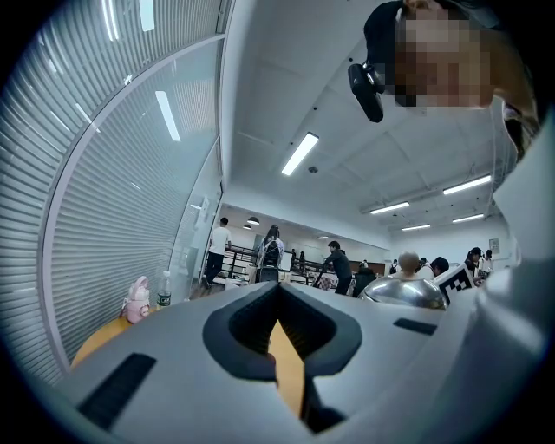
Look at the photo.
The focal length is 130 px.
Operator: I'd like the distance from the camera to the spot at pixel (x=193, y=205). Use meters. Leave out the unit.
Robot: 1.4
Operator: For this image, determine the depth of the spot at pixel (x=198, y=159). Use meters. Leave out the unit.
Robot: 1.1
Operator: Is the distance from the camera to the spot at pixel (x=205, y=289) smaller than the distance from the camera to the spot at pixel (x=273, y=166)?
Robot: yes
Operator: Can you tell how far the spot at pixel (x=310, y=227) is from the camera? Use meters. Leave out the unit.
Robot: 4.1
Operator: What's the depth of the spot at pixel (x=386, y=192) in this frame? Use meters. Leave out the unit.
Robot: 3.6
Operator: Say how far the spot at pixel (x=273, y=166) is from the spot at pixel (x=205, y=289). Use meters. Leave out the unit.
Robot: 3.6
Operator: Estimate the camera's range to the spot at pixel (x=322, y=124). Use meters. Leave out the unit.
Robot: 2.2
